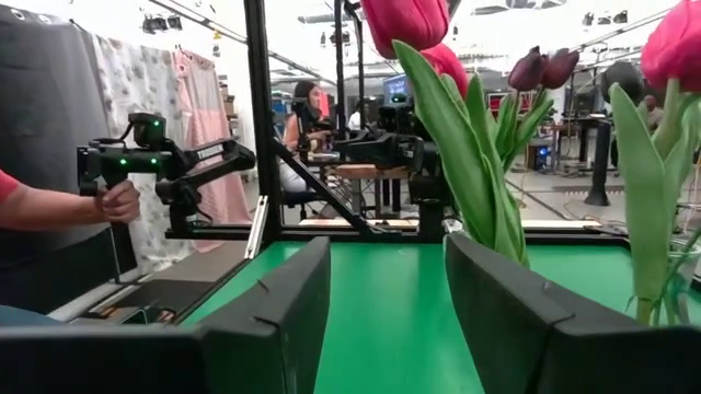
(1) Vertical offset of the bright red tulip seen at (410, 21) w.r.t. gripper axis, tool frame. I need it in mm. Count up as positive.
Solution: 70
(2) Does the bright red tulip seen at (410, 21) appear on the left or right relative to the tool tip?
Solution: right
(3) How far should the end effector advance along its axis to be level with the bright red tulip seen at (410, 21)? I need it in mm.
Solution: 50
